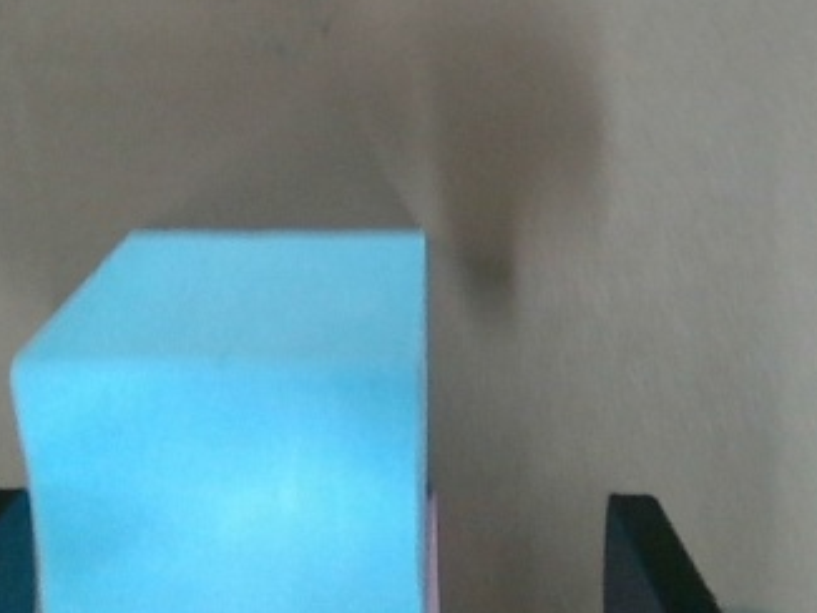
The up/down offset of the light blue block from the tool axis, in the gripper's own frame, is 3.4 cm up.
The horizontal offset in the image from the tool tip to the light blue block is 1.2 cm left.
